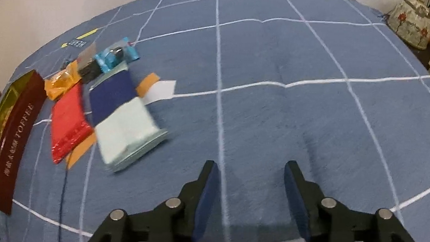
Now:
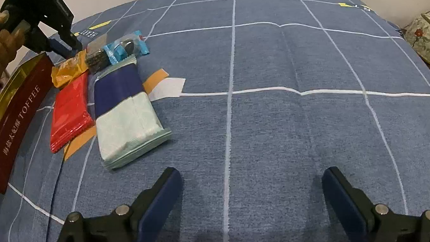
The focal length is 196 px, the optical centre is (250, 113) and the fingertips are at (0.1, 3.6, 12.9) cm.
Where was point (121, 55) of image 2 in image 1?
[112, 62]
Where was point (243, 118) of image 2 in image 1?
[233, 114]
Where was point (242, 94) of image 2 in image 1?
[230, 91]
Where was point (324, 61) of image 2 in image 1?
[307, 53]
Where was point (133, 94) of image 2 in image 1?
[128, 100]
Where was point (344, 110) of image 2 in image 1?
[328, 98]
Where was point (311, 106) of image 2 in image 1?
[297, 97]
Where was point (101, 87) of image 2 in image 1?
[96, 96]
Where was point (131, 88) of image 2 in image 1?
[125, 94]
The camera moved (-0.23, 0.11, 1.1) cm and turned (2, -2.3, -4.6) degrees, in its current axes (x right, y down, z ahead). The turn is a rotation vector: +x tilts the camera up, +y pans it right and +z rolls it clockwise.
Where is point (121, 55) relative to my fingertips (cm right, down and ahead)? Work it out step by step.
Match in image 1: (112, 62)
Lens distortion: too large to triangulate
Depth ≈ 18.6 cm
Right of the camera ≈ -15.2 cm
Down from the camera ≈ -6.9 cm
Offset = (right, down, depth) - fingertips = (-15.2, -6.9, 18.6) - (0.1, 3.6, 12.9) = (-15.3, -10.5, 5.7) cm
If I closed now, would that point be between the fingertips? no
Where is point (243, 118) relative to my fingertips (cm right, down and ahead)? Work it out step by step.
Match in image 1: (233, 114)
Lens distortion: small
Without the rotation = (233, 114) rotated by (-2, 2.3, 4.6) degrees = (241, 120)
Shift in x = 241 - 243 = -2 px, too small to triangulate
Depth ≈ 14.6 cm
Right of the camera = (x - centre x) · depth / focal length = (243 - 250) · 14.6 / 196 = -0.5 cm
Down from the camera = (y - centre y) · depth / focal length = (118 - 113) · 14.6 / 196 = 0.4 cm
Offset = (right, down, depth) - fingertips = (-0.5, 0.4, 14.6) - (0.1, 3.6, 12.9) = (-0.6, -3.2, 1.7) cm
If I closed now, would that point be between the fingertips? no
